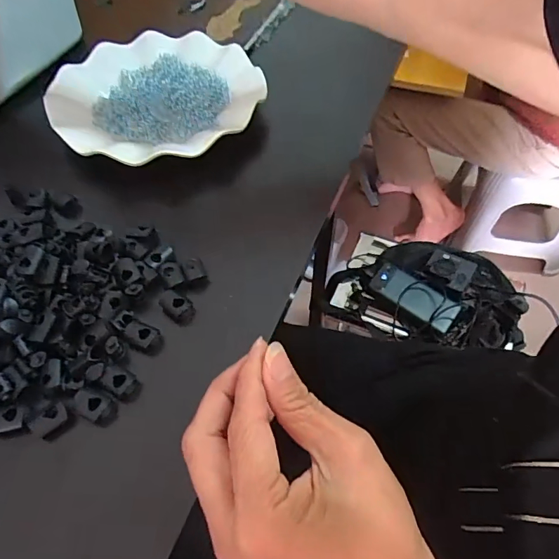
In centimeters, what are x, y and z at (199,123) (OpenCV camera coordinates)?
(-7.0, -13.5, 38.5)

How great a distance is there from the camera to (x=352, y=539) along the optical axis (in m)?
0.175

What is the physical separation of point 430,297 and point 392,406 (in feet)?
1.131

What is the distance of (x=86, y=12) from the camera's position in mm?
544

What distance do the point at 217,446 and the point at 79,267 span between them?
159 mm

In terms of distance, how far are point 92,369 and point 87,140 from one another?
202 mm

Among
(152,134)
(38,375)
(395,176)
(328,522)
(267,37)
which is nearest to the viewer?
(328,522)

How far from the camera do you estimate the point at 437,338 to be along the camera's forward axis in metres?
0.738

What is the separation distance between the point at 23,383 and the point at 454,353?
1.401ft

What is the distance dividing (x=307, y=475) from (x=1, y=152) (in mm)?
490

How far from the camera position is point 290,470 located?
0.197 m

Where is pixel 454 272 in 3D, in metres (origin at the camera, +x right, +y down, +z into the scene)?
(0.299, -0.011, 0.758)

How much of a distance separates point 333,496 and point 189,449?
66mm

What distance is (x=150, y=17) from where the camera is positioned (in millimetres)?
550

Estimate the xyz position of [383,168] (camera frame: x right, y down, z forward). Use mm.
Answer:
(244, -259, 1038)

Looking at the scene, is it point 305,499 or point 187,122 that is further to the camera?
point 187,122

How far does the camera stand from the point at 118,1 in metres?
0.530

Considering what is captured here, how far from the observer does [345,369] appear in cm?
49.3

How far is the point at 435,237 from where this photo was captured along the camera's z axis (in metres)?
1.172

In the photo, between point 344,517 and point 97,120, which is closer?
point 344,517

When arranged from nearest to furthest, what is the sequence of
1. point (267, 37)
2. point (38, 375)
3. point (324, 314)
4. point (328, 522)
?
point (328, 522)
point (38, 375)
point (267, 37)
point (324, 314)

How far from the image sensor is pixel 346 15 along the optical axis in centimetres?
31.6

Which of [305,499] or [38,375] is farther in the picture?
[38,375]
